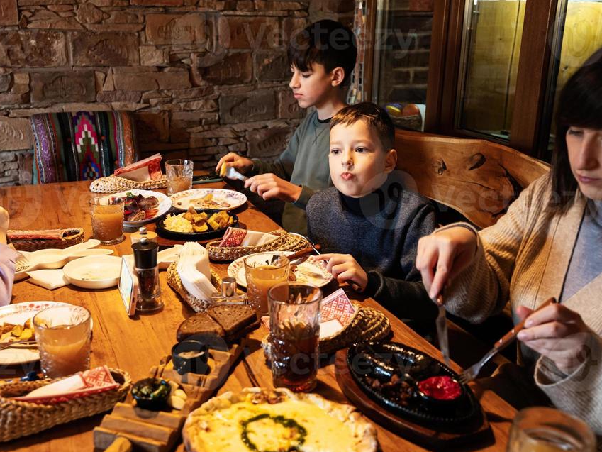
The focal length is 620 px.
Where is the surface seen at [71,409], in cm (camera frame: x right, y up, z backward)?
(-40, -32, -105)

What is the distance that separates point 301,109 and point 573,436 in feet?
11.6

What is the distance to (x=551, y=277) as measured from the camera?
1.48 m

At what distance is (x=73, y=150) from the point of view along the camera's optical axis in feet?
11.0

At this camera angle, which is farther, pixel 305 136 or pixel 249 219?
pixel 305 136

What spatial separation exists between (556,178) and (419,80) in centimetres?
219

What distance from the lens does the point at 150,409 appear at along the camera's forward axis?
1.05 metres

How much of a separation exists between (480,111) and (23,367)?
8.39 feet

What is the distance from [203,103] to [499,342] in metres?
3.15

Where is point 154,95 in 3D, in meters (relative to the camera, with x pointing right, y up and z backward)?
(-0.92, 0.82, -3.82)

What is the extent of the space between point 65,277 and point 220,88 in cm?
254

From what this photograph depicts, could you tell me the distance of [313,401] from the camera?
109 cm

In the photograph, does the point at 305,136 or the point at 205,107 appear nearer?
the point at 305,136

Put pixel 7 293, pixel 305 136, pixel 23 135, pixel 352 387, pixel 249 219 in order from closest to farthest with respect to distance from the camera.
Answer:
pixel 352 387
pixel 7 293
pixel 249 219
pixel 305 136
pixel 23 135

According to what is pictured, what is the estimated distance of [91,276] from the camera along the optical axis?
167 centimetres

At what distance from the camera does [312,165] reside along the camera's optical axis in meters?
2.78

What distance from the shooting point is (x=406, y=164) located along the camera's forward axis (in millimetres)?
3051

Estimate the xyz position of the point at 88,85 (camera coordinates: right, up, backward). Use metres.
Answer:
(-1.28, 0.84, -3.63)

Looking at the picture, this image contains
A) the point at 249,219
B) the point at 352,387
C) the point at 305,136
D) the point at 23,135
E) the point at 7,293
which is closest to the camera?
the point at 352,387

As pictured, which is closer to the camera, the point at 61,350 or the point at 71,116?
the point at 61,350

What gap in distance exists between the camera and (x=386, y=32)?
12.4ft

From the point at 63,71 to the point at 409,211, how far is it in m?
2.52

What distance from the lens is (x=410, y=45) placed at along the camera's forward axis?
142 inches
